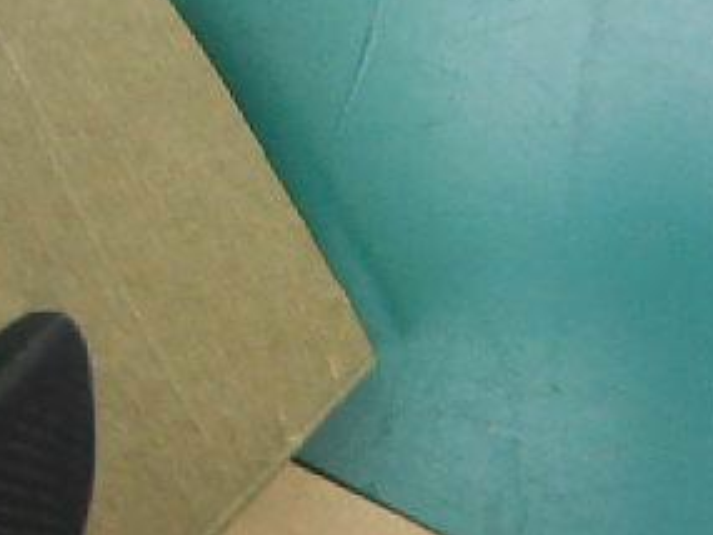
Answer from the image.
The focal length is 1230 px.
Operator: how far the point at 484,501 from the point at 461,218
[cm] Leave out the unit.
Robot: 6
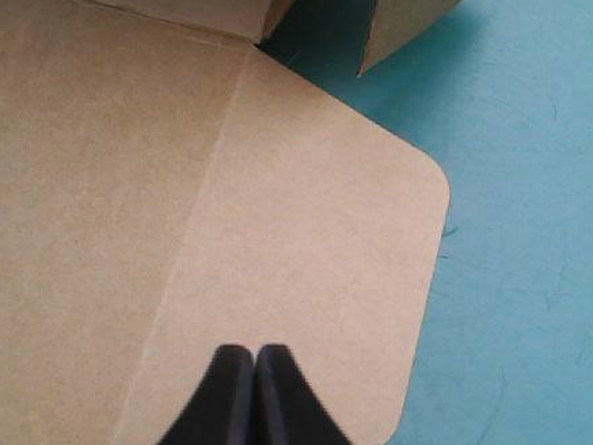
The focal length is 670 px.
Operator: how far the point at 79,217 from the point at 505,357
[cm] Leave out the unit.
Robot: 17
